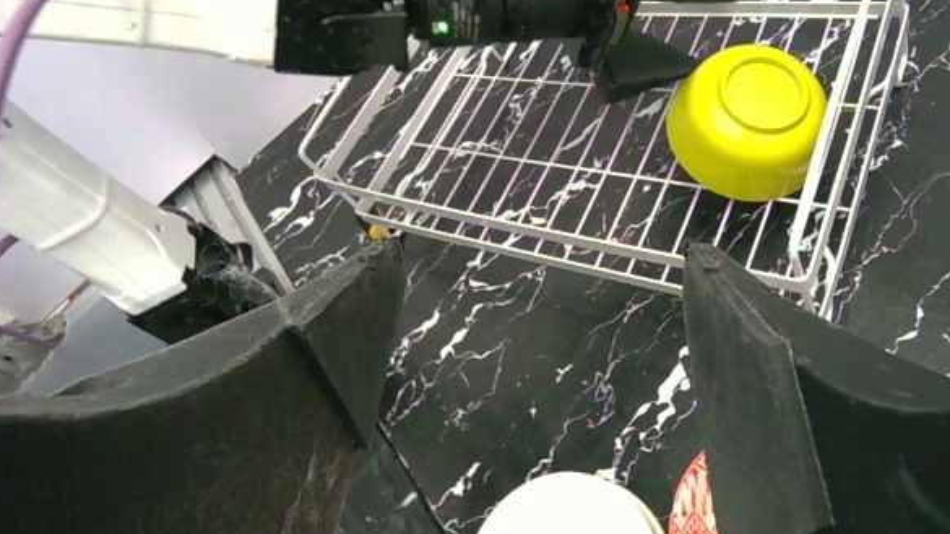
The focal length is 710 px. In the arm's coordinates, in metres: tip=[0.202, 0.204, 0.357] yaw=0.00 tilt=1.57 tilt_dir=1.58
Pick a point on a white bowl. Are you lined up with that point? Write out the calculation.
White bowl: pixel (567, 516)
Where the gripper would land if it went straight down: below the image
Error right in the image: about -0.103 m
Error up in the image: about 0.017 m
Image right, in the arm's axes = (cos(yaw), sin(yaw)) = (cos(0.00), sin(0.00)) = (1.000, 0.000)
Image up, in the arm's axes = (-sin(yaw), cos(yaw)) = (0.000, 1.000)
Move = error right * image right + error up * image up = -0.103 * (1.000, 0.000) + 0.017 * (0.000, 1.000) = (-0.103, 0.017) m
Target = tip + move = (0.202, 0.204) + (-0.103, 0.017) = (0.099, 0.221) m
Length of the move = sqrt((-0.103)^2 + 0.017^2) = 0.104 m
Lined up (within 0.02 m)? 0.104 >= 0.02, so no
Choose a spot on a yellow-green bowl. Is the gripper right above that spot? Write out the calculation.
Yellow-green bowl: pixel (746, 122)
Where the gripper would land if it went straight down: below the image
Error right in the image: about 0.035 m
Error up in the image: about 0.228 m
Image right, in the arm's axes = (cos(yaw), sin(yaw)) = (cos(0.00), sin(0.00)) = (1.000, 0.000)
Image up, in the arm's axes = (-sin(yaw), cos(yaw)) = (0.000, 1.000)
Move = error right * image right + error up * image up = 0.035 * (1.000, 0.000) + 0.228 * (0.000, 1.000) = (0.035, 0.228) m
Target = tip + move = (0.202, 0.204) + (0.035, 0.228) = (0.237, 0.432) m
Length of the move = sqrt(0.035^2 + 0.228^2) = 0.231 m
Lined up (within 0.02 m)? 0.231 >= 0.02, so no
